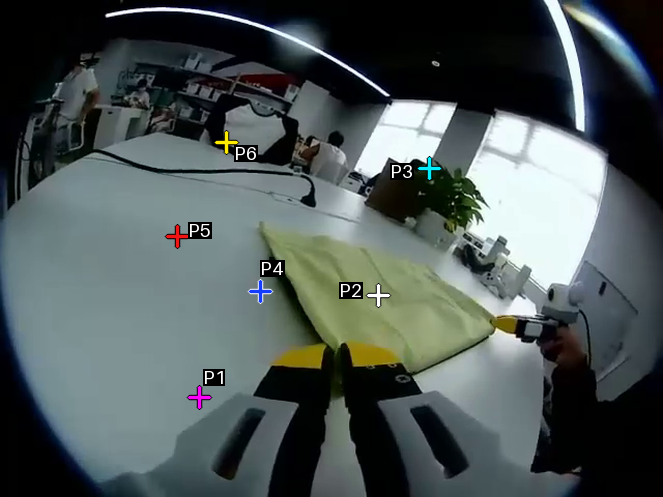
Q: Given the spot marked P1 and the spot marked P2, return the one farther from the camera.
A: spot marked P2
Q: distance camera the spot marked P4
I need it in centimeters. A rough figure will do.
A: 17
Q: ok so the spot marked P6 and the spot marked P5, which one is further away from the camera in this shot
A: spot marked P6
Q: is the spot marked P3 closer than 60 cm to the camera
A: No.
